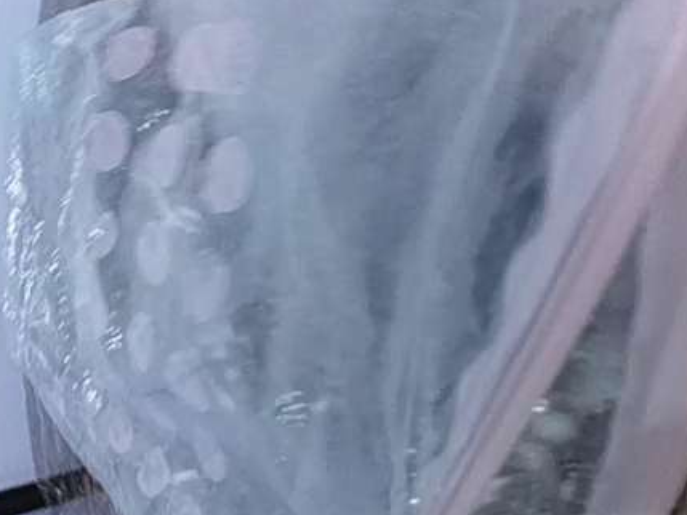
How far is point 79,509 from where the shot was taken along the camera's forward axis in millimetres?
420

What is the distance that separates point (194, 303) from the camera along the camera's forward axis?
212 millimetres

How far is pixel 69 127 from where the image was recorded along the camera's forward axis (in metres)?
0.303

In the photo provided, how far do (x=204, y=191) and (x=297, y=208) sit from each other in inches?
2.15

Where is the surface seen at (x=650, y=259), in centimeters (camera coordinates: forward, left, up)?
(9.0, -5.6, 0.0)

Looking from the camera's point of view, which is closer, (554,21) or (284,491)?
(554,21)

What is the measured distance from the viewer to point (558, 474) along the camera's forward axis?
0.106 meters

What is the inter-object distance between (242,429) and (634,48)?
0.175 meters

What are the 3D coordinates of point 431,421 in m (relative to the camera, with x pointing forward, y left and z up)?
(0.131, -0.022, -0.041)

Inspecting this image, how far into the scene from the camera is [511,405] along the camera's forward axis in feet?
0.374

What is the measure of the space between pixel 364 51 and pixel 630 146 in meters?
0.075

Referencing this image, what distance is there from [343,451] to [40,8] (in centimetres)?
46.1

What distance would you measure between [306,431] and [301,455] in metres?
0.011

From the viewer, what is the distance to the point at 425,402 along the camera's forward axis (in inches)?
5.23

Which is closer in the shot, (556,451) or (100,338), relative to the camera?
(556,451)

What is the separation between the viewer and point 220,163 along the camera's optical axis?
0.191m

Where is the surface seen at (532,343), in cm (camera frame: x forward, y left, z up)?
(11.0, -4.0, -1.8)

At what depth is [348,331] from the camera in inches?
5.95

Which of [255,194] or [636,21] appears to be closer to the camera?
[636,21]

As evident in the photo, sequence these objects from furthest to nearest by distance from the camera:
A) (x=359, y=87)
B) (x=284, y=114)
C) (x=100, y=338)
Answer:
1. (x=100, y=338)
2. (x=284, y=114)
3. (x=359, y=87)

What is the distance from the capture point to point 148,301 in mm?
244

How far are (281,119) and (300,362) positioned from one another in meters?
0.075

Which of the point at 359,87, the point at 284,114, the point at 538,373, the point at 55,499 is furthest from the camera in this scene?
the point at 55,499
